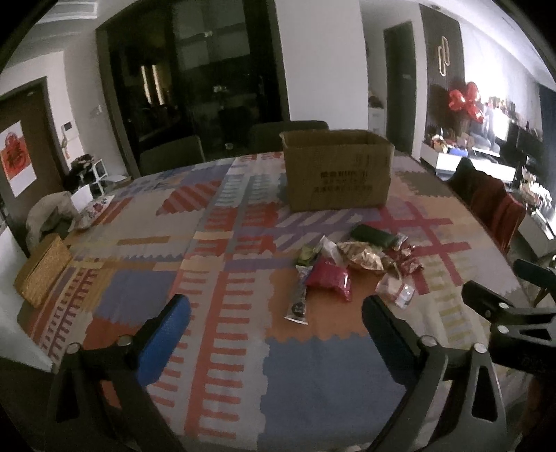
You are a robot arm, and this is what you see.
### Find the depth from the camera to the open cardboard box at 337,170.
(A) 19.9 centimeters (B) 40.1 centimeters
(B)

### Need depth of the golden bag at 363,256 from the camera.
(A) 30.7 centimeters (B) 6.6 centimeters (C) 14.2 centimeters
(A)

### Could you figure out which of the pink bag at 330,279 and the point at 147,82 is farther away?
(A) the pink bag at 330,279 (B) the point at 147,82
(B)

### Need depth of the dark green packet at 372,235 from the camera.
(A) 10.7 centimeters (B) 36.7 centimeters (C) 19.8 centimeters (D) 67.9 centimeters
(B)

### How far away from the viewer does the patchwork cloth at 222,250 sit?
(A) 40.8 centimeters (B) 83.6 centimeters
(A)

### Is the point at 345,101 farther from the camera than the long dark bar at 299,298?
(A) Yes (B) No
(A)

